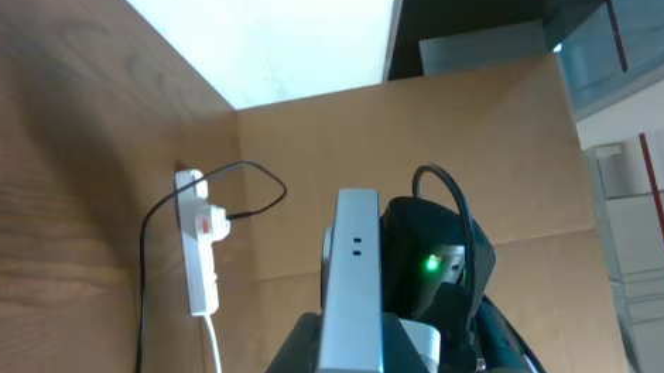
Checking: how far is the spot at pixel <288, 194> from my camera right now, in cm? ~107.5 centimeters
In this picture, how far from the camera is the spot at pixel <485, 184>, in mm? ~1022 millimeters
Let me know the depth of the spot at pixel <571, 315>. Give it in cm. ~98.3 centimeters
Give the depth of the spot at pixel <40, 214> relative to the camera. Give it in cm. ~37.1 centimeters
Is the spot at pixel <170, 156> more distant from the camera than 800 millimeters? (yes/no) No
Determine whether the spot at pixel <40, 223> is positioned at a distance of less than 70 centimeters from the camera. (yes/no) Yes
